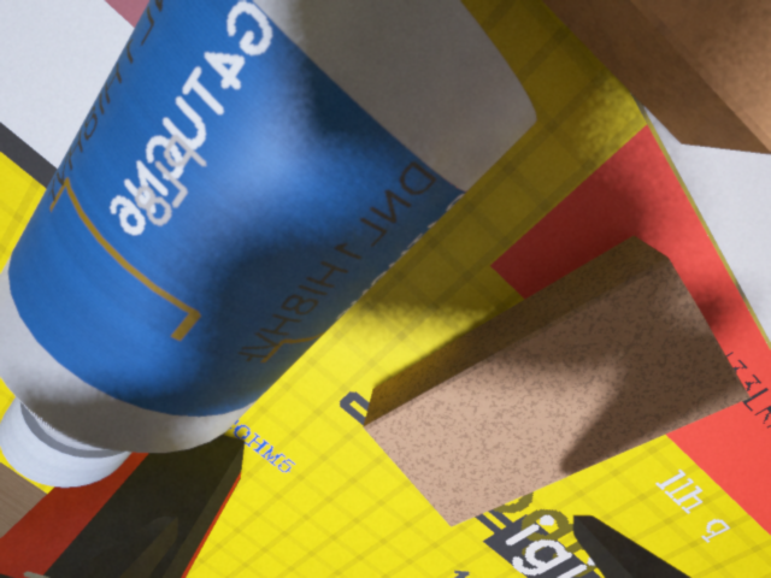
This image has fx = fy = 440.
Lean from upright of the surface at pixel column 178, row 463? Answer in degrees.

0 deg.

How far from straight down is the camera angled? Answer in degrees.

23 deg.

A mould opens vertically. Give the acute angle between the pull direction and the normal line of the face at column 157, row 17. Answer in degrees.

41 deg.

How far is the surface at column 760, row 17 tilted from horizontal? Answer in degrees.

0 deg.

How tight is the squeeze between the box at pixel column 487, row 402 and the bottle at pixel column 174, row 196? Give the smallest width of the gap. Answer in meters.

0.028 metres.

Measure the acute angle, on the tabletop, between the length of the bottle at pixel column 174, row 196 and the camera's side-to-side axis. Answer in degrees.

48 deg.

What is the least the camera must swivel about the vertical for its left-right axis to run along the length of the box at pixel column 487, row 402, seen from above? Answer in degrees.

37 deg.

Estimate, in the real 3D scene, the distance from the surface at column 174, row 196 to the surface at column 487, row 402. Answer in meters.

0.082 metres.

